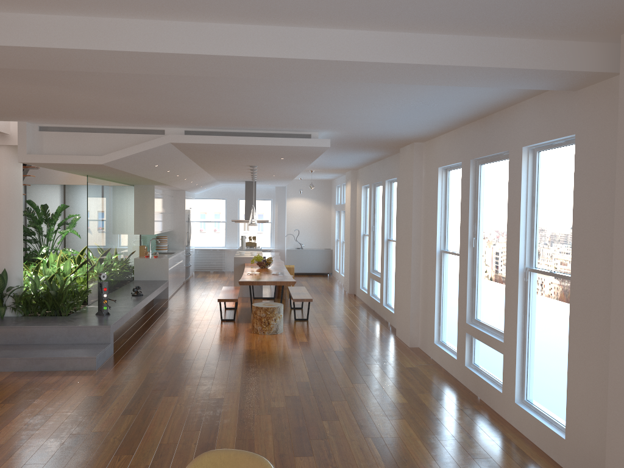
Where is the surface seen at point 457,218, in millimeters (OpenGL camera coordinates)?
(1663, 177, -6156)

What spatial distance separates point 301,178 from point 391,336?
7.76 metres

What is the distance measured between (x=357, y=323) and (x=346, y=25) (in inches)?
247

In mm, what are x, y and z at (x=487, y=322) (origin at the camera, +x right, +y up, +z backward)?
(1706, -861, -5245)

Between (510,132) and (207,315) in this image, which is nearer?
(510,132)

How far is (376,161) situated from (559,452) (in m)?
6.49

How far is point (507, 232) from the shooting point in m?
4.68

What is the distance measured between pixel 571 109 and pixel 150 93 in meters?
3.16

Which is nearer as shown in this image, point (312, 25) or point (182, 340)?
point (312, 25)

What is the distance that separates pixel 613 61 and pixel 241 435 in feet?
12.1

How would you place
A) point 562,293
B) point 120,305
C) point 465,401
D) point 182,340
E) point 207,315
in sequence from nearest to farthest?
point 562,293 < point 465,401 < point 182,340 < point 120,305 < point 207,315

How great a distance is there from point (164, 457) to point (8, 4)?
3021 millimetres

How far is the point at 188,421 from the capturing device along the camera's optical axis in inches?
178

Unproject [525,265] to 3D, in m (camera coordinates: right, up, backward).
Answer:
(1.77, -0.26, -4.47)

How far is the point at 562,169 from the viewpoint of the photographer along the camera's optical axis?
13.3ft

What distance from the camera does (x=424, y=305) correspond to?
6.96 metres

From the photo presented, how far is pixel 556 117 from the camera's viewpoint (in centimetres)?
393

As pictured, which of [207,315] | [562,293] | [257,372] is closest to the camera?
[562,293]

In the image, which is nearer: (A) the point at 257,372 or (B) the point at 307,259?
(A) the point at 257,372

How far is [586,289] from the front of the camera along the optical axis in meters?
3.56

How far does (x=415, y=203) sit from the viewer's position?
23.3 ft

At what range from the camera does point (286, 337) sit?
7.65 metres

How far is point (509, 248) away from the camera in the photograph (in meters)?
4.64
